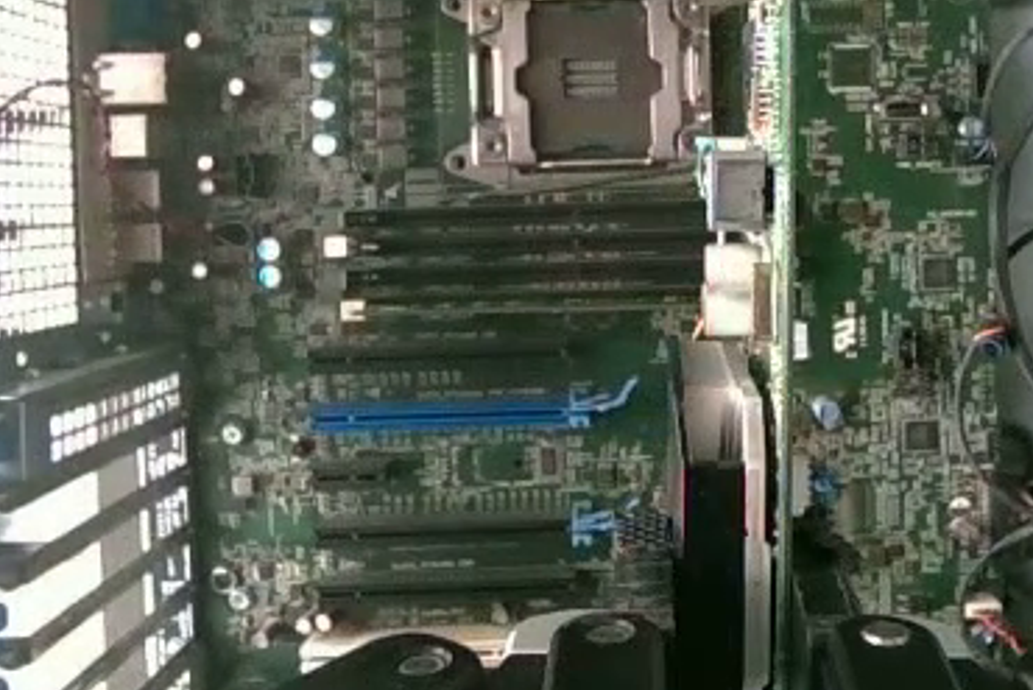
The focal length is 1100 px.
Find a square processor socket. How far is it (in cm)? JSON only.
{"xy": [590, 68], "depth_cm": 38.5}
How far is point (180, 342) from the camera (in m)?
0.382
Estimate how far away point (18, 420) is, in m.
0.276
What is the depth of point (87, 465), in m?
0.309
